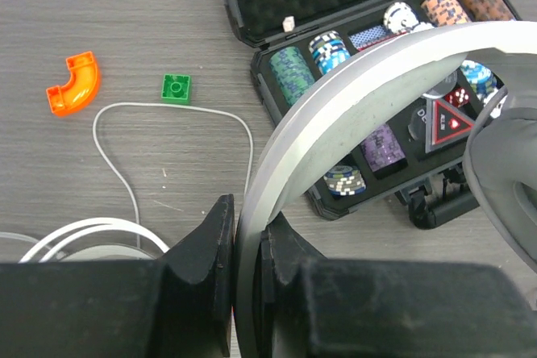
**Which of the bulky white-grey headphones at column 528, row 160 or the green brick at column 176, row 81 could be slid left, as the camera sees it, without getting any closer to the other?**
the green brick

**If the photo were rotated 180 degrees, would the green brick at column 176, row 81 be to the right or left of the bulky white-grey headphones at column 528, row 160?**
right

**If you convert top-origin pixel y to y-up coordinates using y' = height - y, which has the smaller y', the bulky white-grey headphones at column 528, row 160 or the green brick at column 176, row 81?**
the bulky white-grey headphones

